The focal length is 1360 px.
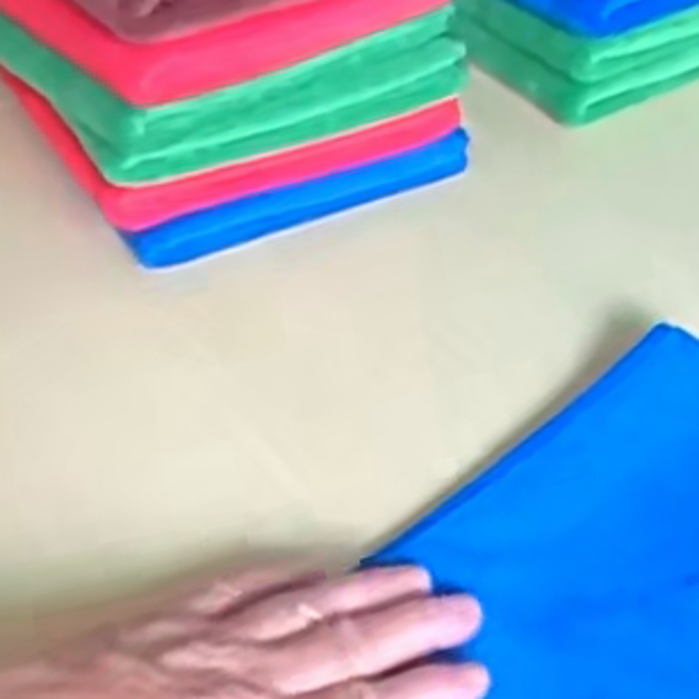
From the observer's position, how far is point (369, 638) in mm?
427

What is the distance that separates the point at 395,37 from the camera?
583mm

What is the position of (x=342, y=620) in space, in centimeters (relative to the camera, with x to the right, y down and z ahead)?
(-0.2, 8.3, 42.8)

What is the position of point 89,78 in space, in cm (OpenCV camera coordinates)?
(-9.8, -10.3, 51.7)

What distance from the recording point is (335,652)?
1.379ft

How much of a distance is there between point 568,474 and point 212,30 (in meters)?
0.21

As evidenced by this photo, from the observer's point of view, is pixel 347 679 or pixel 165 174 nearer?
pixel 347 679

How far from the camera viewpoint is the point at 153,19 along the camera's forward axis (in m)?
0.48

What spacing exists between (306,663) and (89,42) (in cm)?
24.2

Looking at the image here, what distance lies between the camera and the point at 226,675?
40.5 centimetres

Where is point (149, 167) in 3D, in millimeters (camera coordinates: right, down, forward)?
(-80, -73, 548)

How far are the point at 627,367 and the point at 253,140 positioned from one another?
0.590 ft

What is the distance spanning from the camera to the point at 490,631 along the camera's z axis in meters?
0.45

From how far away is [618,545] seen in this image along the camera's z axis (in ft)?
1.56

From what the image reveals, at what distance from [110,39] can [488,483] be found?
214 millimetres

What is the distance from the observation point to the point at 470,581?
463mm

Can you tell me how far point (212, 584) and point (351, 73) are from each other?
0.770 feet

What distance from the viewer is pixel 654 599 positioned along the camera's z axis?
0.46m

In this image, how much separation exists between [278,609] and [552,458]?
12.7 cm
